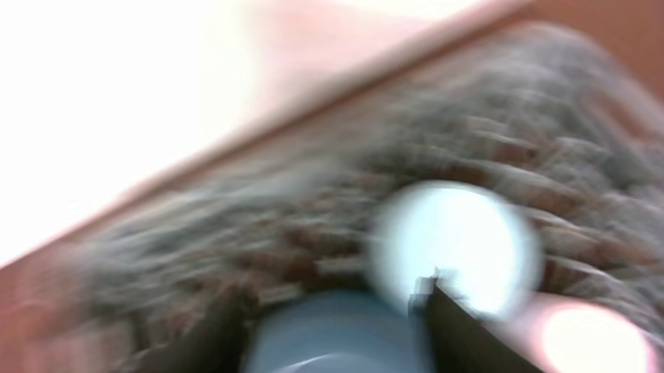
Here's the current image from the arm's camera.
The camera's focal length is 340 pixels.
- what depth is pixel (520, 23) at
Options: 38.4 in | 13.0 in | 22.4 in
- 13.0 in
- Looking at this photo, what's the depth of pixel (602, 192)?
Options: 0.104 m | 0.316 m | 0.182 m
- 0.316 m
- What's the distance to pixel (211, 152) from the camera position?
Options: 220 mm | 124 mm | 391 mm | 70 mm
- 391 mm
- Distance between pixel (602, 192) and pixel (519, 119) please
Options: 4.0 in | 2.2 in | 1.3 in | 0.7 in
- 4.0 in
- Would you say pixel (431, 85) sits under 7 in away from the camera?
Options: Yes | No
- No
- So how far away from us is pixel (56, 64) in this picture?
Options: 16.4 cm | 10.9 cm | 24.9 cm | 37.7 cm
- 24.9 cm
